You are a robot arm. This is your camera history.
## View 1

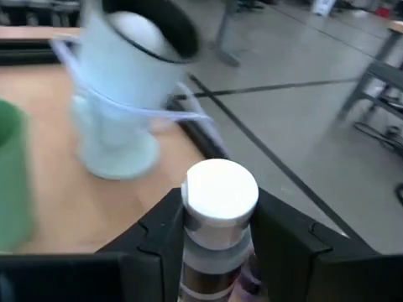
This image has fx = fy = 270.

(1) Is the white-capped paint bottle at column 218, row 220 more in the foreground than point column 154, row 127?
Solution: yes
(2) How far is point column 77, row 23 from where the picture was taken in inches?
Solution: 72.8 inches
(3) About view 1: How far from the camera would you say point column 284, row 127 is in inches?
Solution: 86.0 inches
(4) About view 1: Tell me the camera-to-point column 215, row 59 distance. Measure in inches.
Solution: 114.4 inches
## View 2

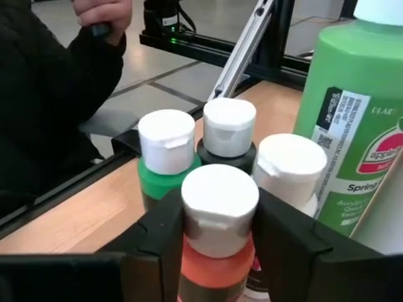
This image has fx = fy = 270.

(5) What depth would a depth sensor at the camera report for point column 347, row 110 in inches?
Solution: 4.5 inches
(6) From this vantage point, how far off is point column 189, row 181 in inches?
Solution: 3.8 inches
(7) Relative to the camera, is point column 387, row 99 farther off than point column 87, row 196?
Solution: no
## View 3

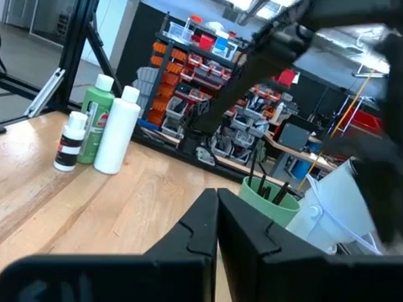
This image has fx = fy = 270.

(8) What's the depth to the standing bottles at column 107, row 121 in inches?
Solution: 18.8 inches
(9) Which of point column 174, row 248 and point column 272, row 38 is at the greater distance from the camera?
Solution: point column 272, row 38
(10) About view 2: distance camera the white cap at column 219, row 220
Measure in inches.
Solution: 3.4 inches
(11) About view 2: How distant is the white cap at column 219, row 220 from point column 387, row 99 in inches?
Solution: 3.1 inches
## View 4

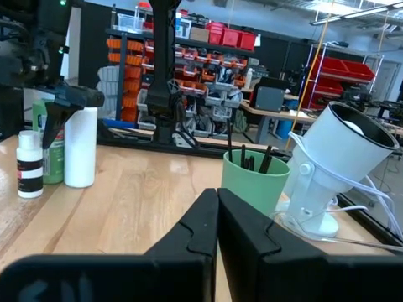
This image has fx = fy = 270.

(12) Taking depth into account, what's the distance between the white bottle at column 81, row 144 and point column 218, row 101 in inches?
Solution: 72.2 inches
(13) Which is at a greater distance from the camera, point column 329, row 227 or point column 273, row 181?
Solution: point column 329, row 227
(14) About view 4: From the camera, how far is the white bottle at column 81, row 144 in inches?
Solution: 16.8 inches
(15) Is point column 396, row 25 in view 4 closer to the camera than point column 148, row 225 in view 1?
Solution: no
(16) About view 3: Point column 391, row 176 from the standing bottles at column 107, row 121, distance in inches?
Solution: 16.2 inches
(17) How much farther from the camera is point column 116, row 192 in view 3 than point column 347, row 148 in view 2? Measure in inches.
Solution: 13.2 inches
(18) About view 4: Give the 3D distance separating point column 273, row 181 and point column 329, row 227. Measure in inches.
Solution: 7.9 inches
